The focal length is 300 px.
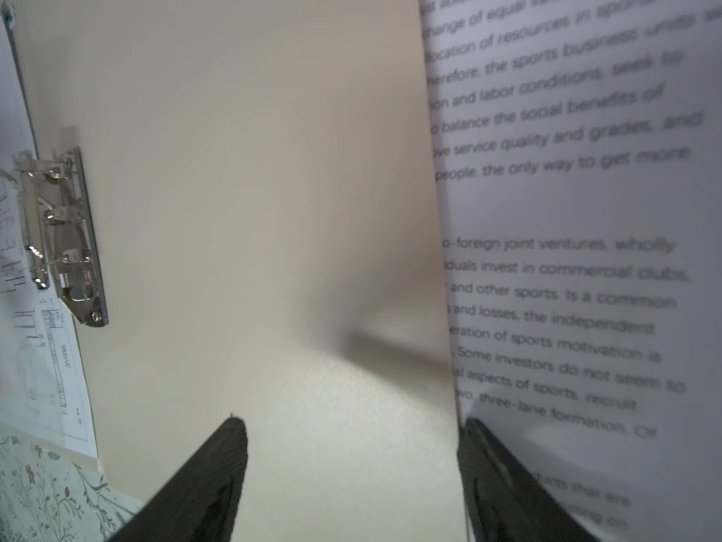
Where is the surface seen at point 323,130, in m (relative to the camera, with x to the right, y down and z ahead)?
(-0.013, -0.046, 0.105)

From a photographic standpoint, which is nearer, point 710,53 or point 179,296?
point 710,53

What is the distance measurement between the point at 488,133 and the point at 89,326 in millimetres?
252

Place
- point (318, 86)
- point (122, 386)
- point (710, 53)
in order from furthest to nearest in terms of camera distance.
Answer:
point (122, 386), point (318, 86), point (710, 53)

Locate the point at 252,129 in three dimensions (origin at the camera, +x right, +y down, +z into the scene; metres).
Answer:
(-0.043, -0.052, 0.117)

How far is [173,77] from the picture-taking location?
0.131 metres

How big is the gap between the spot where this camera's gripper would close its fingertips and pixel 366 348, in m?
0.028

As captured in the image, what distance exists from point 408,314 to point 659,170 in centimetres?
7.2

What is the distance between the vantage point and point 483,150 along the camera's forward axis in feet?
0.285

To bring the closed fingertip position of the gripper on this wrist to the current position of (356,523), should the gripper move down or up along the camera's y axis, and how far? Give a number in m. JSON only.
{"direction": "down", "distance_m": 0.048}

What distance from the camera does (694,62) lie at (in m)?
0.068

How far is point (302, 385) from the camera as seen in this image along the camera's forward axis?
0.412ft

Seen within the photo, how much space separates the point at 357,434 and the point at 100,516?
25.9 centimetres

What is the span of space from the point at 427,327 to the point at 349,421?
4.9 centimetres

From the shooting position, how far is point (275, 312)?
4.93 inches

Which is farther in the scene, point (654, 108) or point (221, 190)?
point (221, 190)

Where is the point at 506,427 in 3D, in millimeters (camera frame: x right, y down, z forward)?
(45, 45, 96)

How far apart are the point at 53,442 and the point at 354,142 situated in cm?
35.0

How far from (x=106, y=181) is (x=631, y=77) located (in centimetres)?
22.5

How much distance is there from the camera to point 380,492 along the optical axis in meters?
0.118

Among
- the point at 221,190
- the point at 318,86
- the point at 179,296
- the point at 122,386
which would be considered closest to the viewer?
the point at 318,86

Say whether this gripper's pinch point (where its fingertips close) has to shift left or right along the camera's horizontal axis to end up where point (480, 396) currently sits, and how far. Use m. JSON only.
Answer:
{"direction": "right", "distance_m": 0.041}

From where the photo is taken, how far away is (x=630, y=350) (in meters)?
0.080

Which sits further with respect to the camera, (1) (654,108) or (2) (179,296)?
(2) (179,296)

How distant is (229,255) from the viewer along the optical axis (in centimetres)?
13.1

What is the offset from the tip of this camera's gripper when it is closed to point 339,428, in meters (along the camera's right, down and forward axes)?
(-0.005, 0.010, 0.026)

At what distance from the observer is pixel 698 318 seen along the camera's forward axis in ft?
0.242
